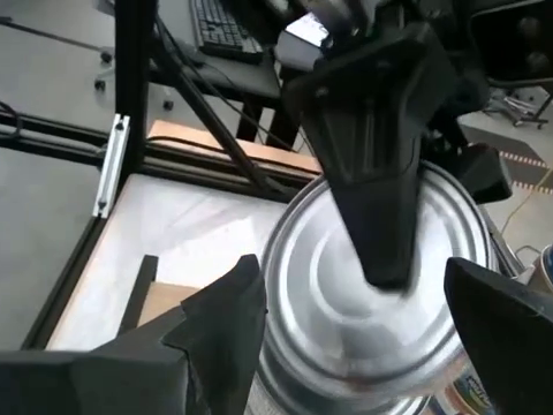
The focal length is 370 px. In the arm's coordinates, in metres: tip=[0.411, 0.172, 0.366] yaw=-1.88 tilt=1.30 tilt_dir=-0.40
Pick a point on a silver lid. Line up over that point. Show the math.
Silver lid: at (312, 277)
Going straight down, the gripper lands at: (331, 334)
Offset right in the picture ≈ -0.009 m
Offset up in the picture ≈ 0.024 m
Picture right, in the arm's axes = (cos(yaw), sin(yaw)) = (cos(-1.88), sin(-1.88)) = (-0.304, -0.953)
Picture up, in the arm's axes = (-sin(yaw), cos(yaw)) = (0.953, -0.304)
Move = offset right * picture right + offset up * picture up = -0.009 * (-0.304, -0.953) + 0.024 * (0.953, -0.304) = (0.026, 0.001) m
Goal = tip + move = (0.411, 0.172) + (0.026, 0.001) = (0.437, 0.173) m
Length of the move = sqrt(0.026^2 + 0.001^2) = 0.026 m
Already lined up (within 0.02 m)? 0.026 >= 0.02, so no
